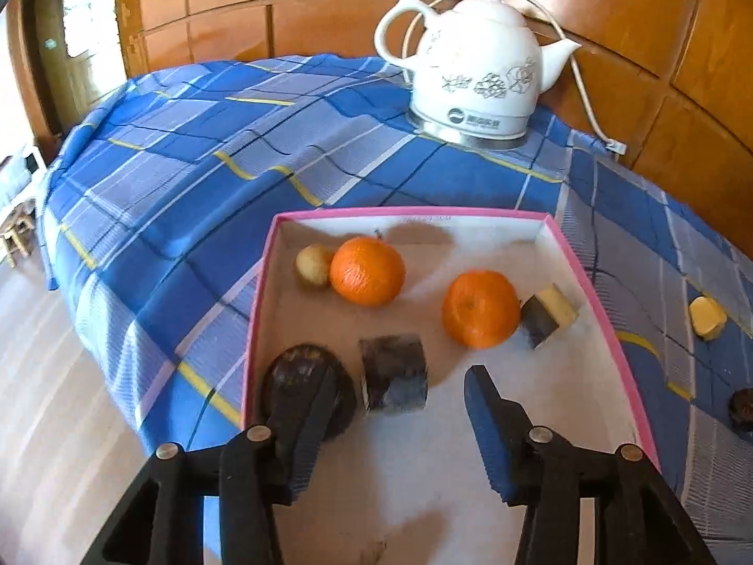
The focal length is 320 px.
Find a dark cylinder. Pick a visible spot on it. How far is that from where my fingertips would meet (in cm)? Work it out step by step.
Where the fingertips would meet: pixel (397, 370), depth ≈ 13.1 cm
Dark cylinder: pixel (393, 375), depth ≈ 12.5 cm
Forward = object depth − fingertip depth = 12.5 − 13.1 = -0.6 cm
Right of the fingertips ≈ -0.1 cm
Down from the fingertips ≈ 0.0 cm
Distance = √(forward² + right² + down²) = √((-0.6)² + (-0.1)² + 0.0²) = 0.6 cm
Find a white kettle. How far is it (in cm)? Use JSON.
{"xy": [479, 75], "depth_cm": 26.1}
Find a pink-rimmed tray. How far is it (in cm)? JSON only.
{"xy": [552, 376], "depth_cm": 16.3}
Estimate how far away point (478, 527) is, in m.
0.114
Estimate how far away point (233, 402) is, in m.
0.141
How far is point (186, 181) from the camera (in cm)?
22.9
